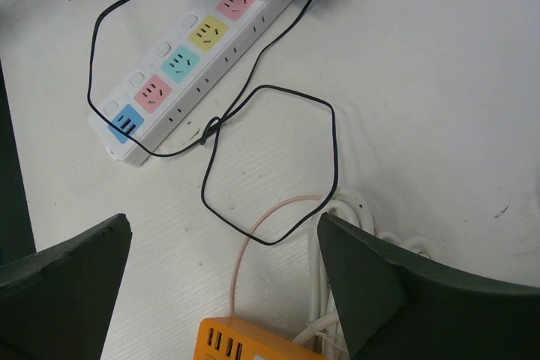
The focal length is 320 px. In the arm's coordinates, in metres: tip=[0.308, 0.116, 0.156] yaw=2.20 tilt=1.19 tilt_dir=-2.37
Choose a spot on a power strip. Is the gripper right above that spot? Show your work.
Power strip: at (186, 63)
Spot straight below the gripper: (281, 240)
Gap right in the image ~ -0.083 m
Gap up in the image ~ 0.179 m
Image right, in the arm's axes = (cos(yaw), sin(yaw)) = (cos(2.20), sin(2.20)) = (-0.589, 0.808)
Image up, in the arm's axes = (-sin(yaw), cos(yaw)) = (-0.808, -0.589)
Move = gap right * image right + gap up * image up = -0.083 * (-0.589, 0.808) + 0.179 * (-0.808, -0.589) = (-0.096, -0.172) m
Goal = tip + move = (0.308, 0.116) + (-0.096, -0.172) = (0.212, -0.056) m
Length of the move = sqrt((-0.096)**2 + (-0.172)**2) = 0.197 m
Lined up (within 0.02 m)? 0.197 >= 0.02, so no
